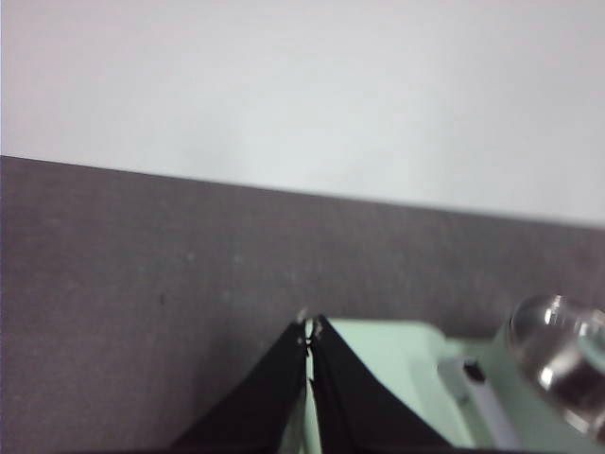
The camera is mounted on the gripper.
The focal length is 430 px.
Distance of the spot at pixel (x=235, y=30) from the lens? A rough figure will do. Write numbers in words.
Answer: Sixty centimetres.
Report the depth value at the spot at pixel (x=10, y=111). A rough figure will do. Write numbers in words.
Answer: Sixty-two centimetres.
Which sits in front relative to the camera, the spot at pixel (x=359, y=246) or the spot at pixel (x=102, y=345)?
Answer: The spot at pixel (x=102, y=345).
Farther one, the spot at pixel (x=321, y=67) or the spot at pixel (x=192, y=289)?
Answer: The spot at pixel (x=321, y=67).
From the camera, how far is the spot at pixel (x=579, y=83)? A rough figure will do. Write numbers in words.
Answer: Seventy-three centimetres.
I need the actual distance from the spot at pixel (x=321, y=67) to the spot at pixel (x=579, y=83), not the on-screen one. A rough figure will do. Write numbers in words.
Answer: Forty-four centimetres.
